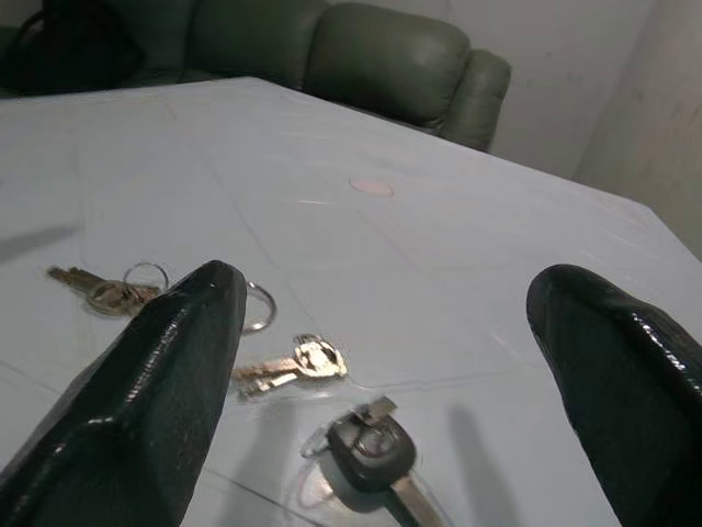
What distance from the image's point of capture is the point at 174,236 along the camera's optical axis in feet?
0.961

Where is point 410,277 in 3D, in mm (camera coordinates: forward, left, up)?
(319, -43, -15)

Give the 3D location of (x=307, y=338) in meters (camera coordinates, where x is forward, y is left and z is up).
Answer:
(0.234, 0.022, -0.043)

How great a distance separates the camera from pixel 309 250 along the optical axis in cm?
31.9

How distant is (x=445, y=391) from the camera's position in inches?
8.80

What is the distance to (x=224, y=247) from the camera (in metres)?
0.296

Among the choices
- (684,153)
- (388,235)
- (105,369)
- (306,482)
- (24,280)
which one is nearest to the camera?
(105,369)

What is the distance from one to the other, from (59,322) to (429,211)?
13.07 inches

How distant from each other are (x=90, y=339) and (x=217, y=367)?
151 mm

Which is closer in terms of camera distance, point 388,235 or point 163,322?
point 163,322

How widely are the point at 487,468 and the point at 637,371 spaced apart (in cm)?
14.2

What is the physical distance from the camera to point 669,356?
2.52 inches

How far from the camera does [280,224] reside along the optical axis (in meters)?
0.345

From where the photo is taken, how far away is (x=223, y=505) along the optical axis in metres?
0.152

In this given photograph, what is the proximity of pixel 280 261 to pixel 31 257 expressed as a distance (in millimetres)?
138

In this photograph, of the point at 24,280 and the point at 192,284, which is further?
the point at 24,280

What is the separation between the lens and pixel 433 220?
0.430 m

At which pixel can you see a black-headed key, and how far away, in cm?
(372, 441), 17.6 cm
